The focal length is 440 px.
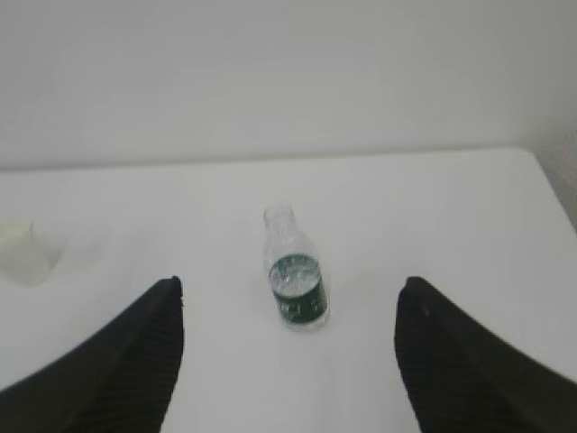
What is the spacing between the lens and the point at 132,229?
0.71 meters

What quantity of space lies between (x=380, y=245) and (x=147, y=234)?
1.178 feet

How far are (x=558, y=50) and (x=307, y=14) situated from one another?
0.35m

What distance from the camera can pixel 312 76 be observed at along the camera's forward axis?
0.67 m

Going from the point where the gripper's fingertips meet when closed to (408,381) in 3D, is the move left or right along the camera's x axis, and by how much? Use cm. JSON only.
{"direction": "right", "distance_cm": 3.0}

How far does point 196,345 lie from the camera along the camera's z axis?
529 millimetres

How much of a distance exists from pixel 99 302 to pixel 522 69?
673 millimetres

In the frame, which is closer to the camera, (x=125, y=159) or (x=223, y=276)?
(x=223, y=276)

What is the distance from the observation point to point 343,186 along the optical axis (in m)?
0.73

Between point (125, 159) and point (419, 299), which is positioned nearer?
point (419, 299)

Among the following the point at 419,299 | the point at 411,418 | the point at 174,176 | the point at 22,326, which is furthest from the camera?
the point at 174,176

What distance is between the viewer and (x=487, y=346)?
0.273 ft

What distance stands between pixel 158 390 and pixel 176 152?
2.386ft

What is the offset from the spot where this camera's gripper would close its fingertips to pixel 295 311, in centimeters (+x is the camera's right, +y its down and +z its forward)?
(0.6, 9.3, 34.9)

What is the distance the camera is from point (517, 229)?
60.8 cm

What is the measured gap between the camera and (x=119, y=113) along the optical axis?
29.14 inches

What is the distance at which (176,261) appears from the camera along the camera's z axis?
0.64m

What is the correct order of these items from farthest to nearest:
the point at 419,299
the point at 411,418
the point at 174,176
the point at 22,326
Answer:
the point at 174,176
the point at 22,326
the point at 411,418
the point at 419,299

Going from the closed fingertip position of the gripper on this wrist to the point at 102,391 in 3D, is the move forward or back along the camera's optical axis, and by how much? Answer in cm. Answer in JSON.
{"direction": "back", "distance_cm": 4.9}

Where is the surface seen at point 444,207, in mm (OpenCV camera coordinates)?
(229, 10, 662)

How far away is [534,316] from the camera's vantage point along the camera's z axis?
1.651 feet

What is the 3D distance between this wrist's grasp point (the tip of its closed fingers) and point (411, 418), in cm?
38.4

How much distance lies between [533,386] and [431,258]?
54.0 cm

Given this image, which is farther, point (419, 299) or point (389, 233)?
point (389, 233)

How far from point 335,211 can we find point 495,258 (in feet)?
0.76

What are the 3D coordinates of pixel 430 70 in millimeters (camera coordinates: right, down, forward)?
(205, -190, 652)

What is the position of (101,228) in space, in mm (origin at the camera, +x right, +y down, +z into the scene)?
(-306, 46, 719)
